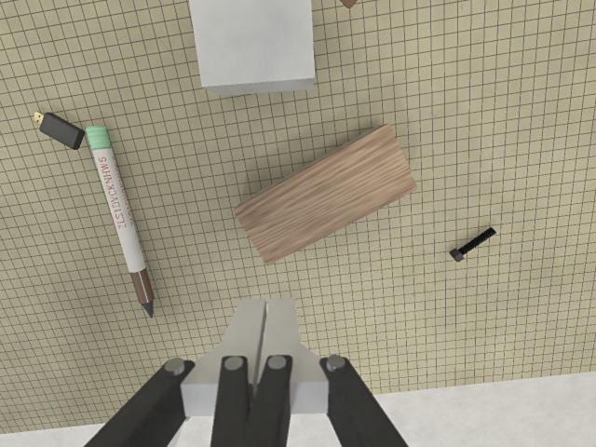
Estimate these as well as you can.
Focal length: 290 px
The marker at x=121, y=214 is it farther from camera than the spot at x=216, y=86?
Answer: yep
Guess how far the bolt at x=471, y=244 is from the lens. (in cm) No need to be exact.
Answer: Maybe 21 centimeters.
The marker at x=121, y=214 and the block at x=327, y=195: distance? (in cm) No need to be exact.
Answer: They're about 15 centimeters apart.
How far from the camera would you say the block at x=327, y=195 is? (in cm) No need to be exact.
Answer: Approximately 18 centimeters.
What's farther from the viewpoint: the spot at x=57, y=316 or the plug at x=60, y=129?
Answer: The spot at x=57, y=316 is deeper.
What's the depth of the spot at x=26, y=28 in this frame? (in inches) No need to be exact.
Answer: Estimated at 7 inches.
